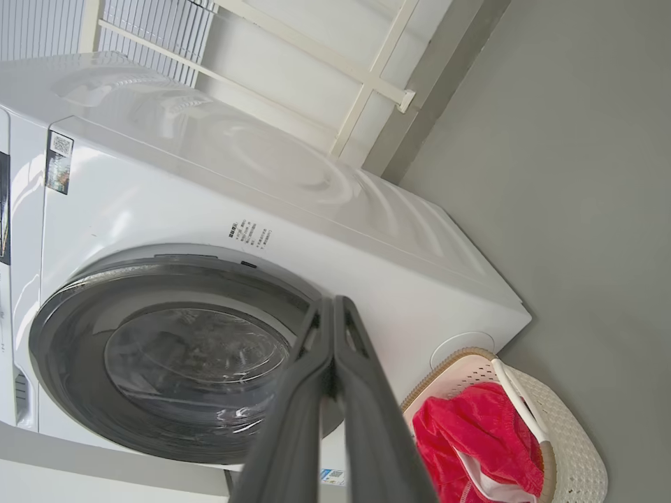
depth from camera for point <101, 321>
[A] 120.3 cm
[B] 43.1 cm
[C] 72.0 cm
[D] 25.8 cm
B
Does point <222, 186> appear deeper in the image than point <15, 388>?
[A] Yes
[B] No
B
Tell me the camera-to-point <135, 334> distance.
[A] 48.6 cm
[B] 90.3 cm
A
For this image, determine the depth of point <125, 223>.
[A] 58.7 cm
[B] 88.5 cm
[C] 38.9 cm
C
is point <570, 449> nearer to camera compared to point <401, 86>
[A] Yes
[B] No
A
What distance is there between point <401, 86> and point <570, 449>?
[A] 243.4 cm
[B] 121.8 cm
B
